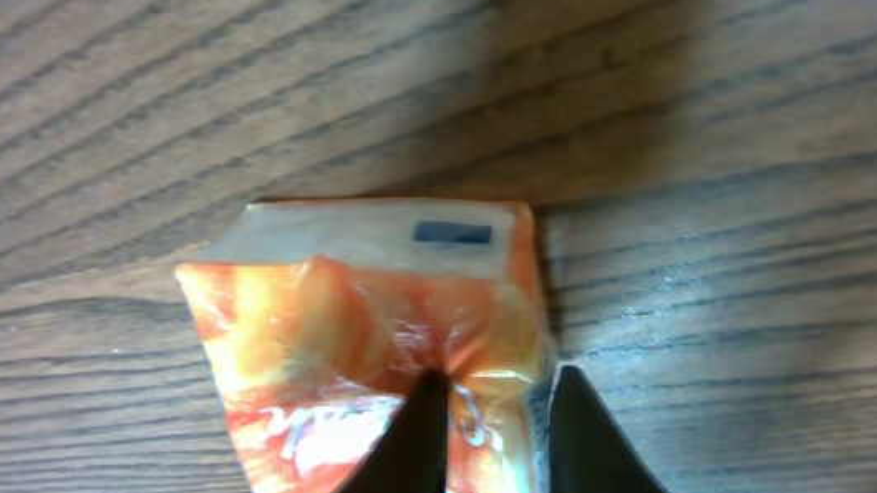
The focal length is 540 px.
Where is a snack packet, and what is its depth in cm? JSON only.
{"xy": [350, 294], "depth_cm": 8.5}
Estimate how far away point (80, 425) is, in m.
0.137
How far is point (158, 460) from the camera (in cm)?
13.8
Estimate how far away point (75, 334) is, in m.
0.123
